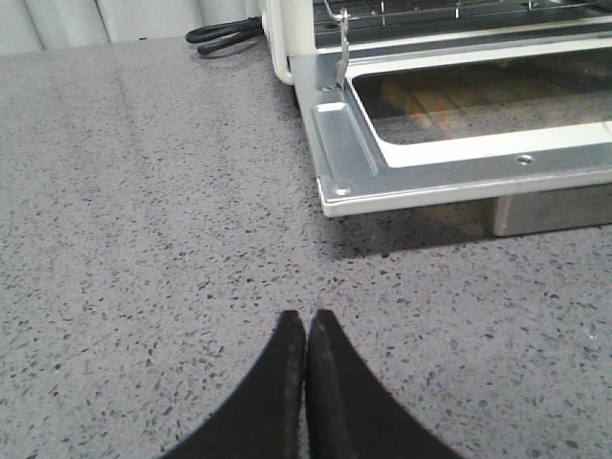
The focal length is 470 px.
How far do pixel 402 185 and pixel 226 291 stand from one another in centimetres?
8.4

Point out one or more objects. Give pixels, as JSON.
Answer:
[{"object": "black power cord", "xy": [226, 33]}]

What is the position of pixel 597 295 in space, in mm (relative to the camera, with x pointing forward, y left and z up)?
(176, -107, -31)

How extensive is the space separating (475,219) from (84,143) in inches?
10.36

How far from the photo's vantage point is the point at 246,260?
21.1cm

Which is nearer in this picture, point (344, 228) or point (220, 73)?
point (344, 228)

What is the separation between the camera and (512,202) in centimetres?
19.1

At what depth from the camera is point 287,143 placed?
0.989ft

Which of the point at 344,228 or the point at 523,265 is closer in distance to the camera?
the point at 523,265

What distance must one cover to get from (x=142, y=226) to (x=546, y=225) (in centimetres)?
19.0

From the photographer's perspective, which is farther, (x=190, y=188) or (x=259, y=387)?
(x=190, y=188)

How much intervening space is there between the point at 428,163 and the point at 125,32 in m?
0.47

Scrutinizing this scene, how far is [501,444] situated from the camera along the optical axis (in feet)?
0.45

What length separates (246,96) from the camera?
1.238 feet

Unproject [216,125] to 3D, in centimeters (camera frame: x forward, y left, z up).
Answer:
(33.6, 6.4, 6.0)

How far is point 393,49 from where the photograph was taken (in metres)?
0.31

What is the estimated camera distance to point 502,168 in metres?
0.19

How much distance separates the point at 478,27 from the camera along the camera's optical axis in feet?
1.09
